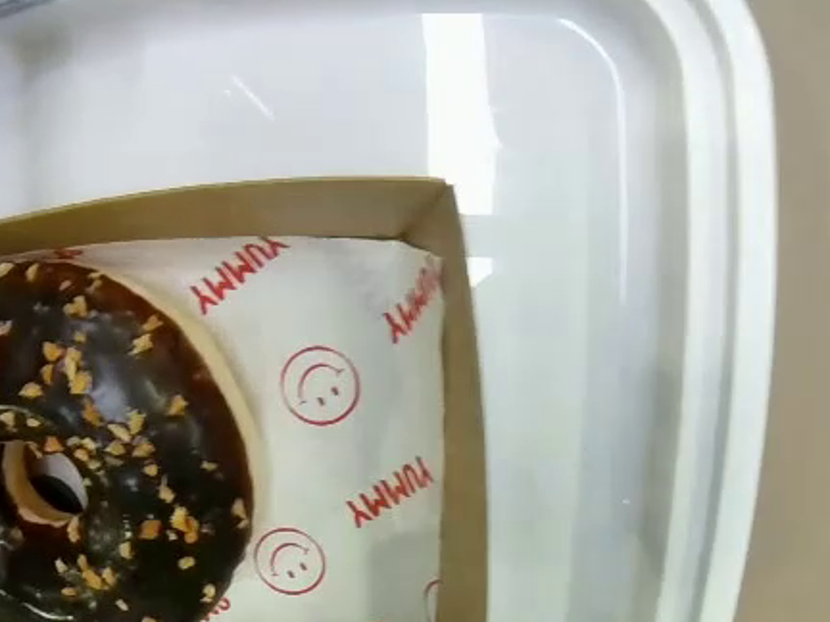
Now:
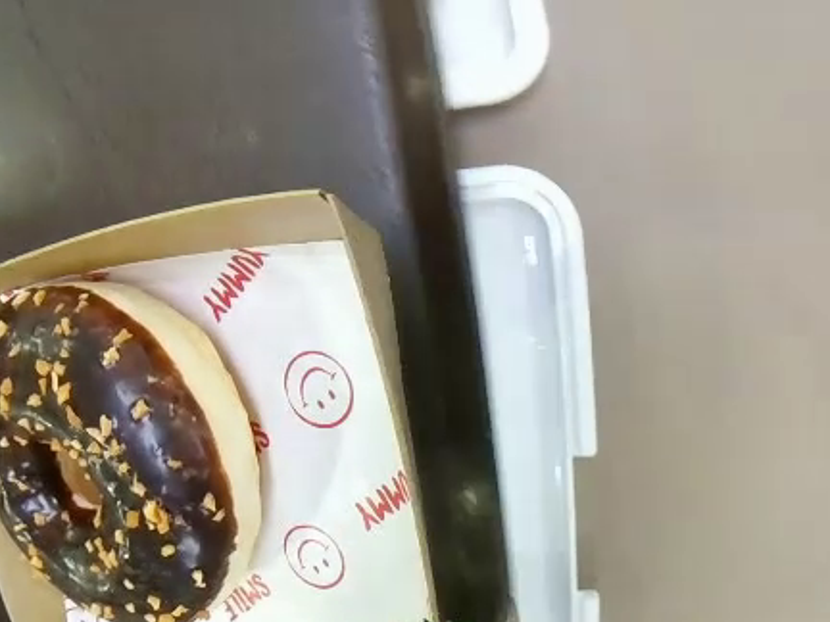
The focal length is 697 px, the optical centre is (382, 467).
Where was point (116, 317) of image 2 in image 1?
moved
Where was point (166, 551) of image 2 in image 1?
moved
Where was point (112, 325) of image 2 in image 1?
moved
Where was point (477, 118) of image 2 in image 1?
out of view
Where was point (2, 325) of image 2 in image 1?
moved
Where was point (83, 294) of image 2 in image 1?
moved
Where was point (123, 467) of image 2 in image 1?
moved
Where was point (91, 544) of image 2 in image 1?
moved
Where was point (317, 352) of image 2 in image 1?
moved
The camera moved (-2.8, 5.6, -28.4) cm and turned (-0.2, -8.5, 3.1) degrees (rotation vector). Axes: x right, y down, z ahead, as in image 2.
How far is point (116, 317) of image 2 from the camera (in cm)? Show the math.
In image 1: it moved, so can't triangulate
Estimated depth ≈ 13.1 cm
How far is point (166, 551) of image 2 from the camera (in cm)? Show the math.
In image 1: it moved, so can't triangulate
Estimated depth ≈ 14.1 cm
